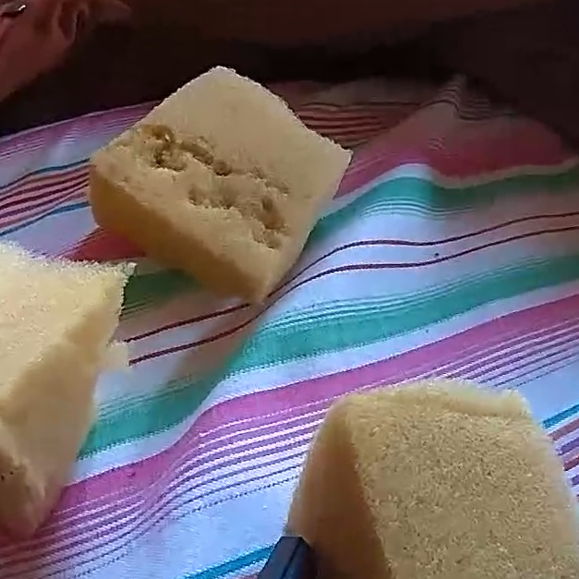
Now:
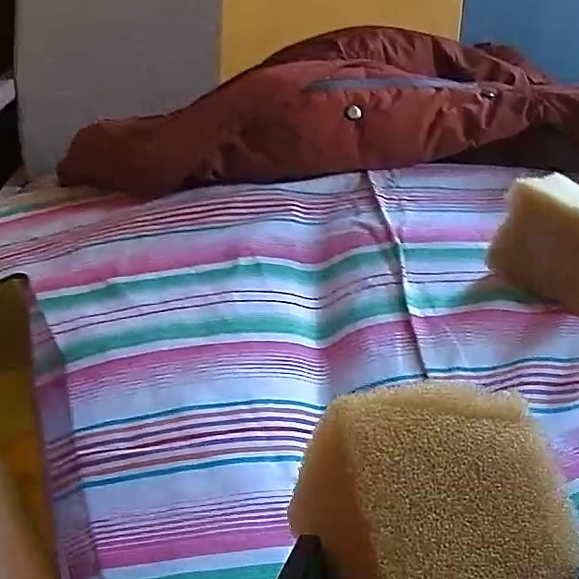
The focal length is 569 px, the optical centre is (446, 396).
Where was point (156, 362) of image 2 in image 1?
out of view
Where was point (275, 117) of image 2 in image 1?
out of view
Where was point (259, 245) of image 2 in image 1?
out of view
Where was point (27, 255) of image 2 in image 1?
out of view
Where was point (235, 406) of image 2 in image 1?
out of view
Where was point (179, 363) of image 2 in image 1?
out of view
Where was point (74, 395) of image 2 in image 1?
out of view
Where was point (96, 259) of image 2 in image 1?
out of view
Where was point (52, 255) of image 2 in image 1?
out of view
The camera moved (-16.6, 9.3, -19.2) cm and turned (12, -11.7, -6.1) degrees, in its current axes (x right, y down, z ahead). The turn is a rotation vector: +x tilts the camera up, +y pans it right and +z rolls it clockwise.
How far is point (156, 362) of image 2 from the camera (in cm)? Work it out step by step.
In image 1: out of view, so can't triangulate
Depth by eye ~ 24.2 cm
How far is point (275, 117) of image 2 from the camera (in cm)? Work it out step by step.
In image 1: out of view, so can't triangulate
Depth by eye ~ 32.0 cm
